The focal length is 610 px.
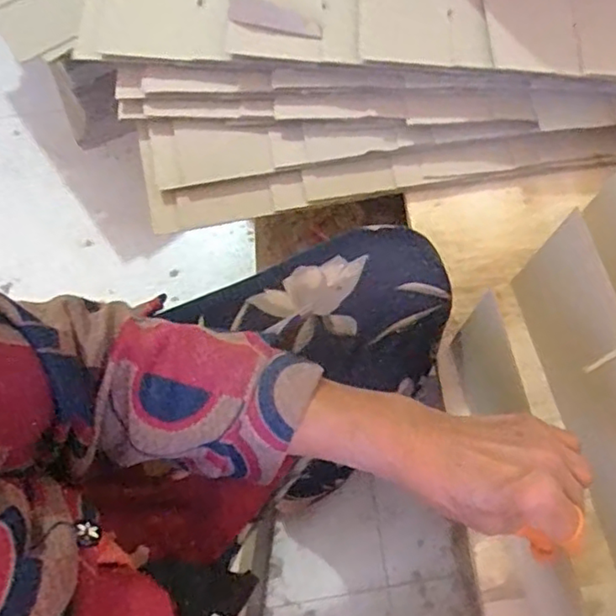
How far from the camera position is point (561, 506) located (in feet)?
1.002

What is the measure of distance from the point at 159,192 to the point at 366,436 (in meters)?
0.335

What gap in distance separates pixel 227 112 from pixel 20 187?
1.853 ft

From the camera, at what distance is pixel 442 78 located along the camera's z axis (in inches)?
21.36

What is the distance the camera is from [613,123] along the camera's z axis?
55.1 centimetres

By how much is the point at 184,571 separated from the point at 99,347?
0.170m

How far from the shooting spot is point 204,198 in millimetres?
580

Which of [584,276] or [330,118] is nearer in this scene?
[584,276]

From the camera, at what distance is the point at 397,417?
1.152 feet

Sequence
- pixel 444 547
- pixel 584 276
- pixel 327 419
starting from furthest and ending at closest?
pixel 444 547 → pixel 584 276 → pixel 327 419

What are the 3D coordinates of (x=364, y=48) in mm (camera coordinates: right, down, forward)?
(52, -229, 548)

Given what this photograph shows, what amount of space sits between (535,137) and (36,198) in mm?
757

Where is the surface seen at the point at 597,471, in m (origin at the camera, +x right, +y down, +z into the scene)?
(0.233, 0.131, 0.462)

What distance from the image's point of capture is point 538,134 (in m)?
0.560

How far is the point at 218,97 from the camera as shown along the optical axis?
574 mm

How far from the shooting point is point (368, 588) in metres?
0.771

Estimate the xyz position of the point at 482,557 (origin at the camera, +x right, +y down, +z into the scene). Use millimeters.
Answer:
(138, 197, 462)

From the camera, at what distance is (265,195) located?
22.67 inches

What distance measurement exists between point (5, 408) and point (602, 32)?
1.921ft

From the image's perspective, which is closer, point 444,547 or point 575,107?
point 575,107

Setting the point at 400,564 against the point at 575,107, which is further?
the point at 400,564

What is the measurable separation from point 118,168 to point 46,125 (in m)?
0.140

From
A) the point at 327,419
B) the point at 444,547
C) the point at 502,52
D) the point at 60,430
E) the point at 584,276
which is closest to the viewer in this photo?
the point at 60,430
